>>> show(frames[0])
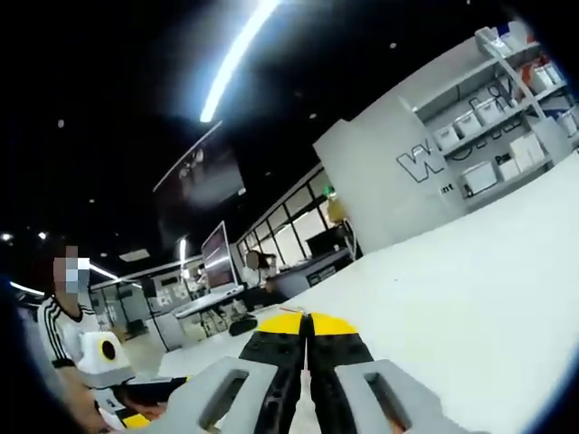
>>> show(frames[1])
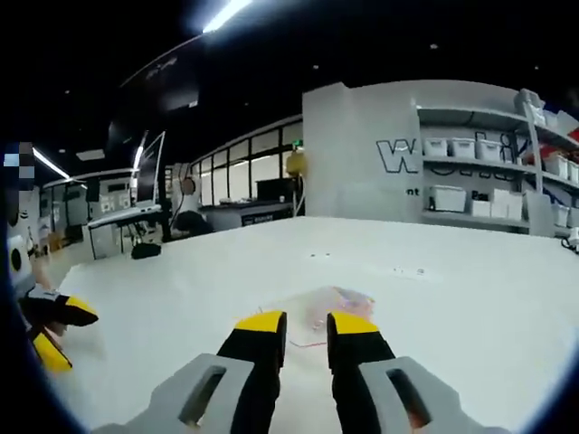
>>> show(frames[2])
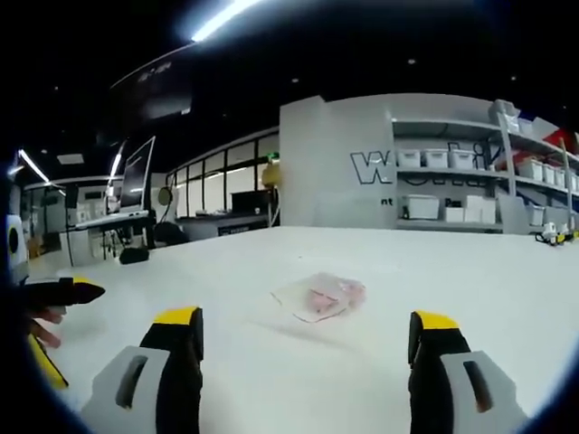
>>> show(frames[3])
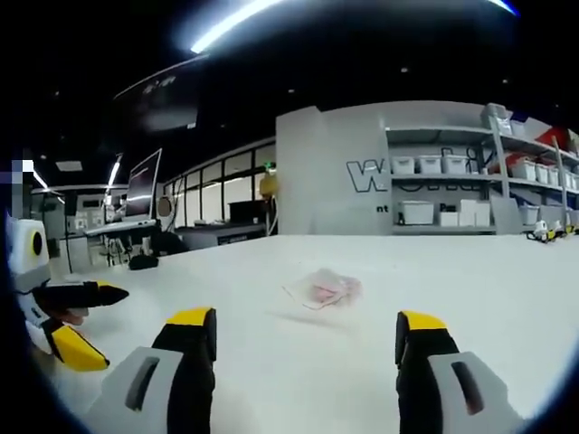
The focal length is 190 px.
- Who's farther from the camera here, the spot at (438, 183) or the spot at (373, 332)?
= spot at (438, 183)
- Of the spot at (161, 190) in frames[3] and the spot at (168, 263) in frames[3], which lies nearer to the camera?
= spot at (168, 263) in frames[3]
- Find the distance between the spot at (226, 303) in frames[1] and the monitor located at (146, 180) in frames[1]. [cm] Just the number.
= 61
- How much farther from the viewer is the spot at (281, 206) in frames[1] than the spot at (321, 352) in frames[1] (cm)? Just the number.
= 252
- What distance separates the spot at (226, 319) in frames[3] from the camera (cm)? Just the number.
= 21
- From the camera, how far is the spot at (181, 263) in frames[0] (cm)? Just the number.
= 492
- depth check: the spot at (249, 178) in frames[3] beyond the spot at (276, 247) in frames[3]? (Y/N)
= Y.
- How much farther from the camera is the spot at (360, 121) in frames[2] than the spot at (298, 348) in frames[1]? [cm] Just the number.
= 225
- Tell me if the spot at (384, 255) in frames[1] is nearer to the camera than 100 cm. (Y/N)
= Y.
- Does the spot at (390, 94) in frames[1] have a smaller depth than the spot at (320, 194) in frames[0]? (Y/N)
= Y.
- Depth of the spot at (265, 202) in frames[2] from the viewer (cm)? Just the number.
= 276
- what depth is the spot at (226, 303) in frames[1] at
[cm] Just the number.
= 23
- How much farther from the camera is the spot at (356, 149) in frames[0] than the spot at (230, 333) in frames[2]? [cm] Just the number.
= 254
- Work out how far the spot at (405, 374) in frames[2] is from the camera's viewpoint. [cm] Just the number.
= 10
